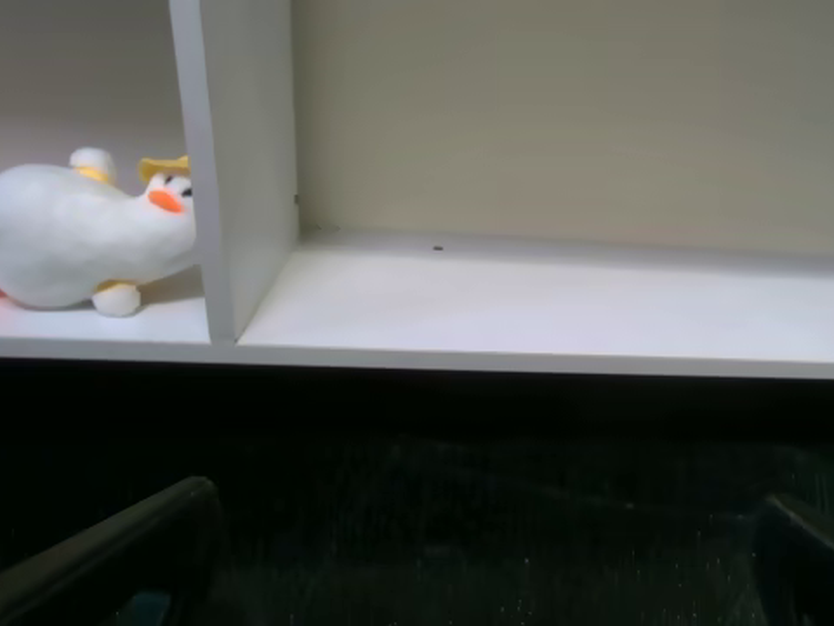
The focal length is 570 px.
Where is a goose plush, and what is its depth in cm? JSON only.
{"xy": [77, 242], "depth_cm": 28.7}
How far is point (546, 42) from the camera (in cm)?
43.0
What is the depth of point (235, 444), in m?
0.371
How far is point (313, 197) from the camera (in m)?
0.468
